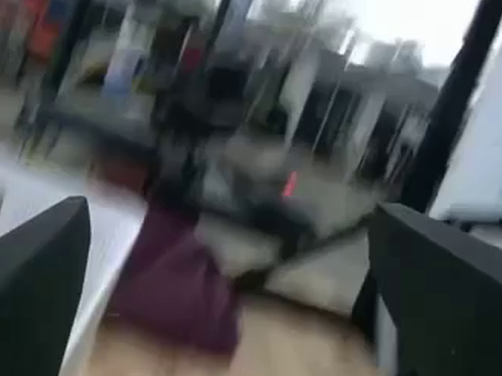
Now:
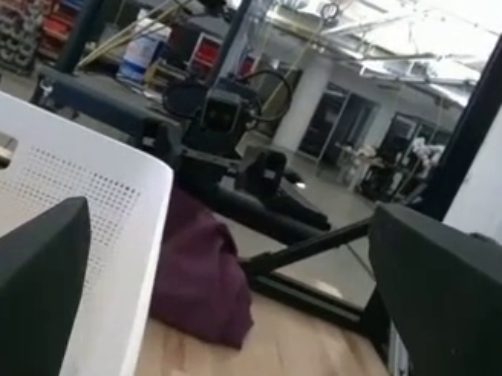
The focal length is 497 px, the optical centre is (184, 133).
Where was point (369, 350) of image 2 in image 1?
[361, 354]
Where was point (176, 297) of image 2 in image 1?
[168, 314]
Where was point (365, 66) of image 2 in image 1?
[349, 60]
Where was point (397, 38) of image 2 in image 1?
[379, 30]
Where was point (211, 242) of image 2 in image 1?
[196, 263]
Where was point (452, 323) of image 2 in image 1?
on the gripper
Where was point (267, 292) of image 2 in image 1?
[255, 304]
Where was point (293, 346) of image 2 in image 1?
[282, 356]
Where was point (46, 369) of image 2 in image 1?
on the gripper
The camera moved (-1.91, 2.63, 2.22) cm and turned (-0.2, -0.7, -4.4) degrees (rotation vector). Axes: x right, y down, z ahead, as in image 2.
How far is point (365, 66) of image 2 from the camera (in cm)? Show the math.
Same point in image 1: (349, 60)
Lens distortion: small
With the camera's turn undone = (349, 60) rotated by (0.2, 0.7, 4.4) degrees = (361, 71)
Parallax in y = 71 - 66 = 5 px, too small to triangulate
Depth by eye ≈ 401.6 cm
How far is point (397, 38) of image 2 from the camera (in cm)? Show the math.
Same point in image 1: (379, 30)
Lens distortion: small
With the camera's turn undone = (379, 30) rotated by (0.2, 0.7, 4.4) degrees = (394, 43)
Parallax in y = 43 - 38 = 5 px, too small to triangulate
Depth by eye ≈ 395.0 cm
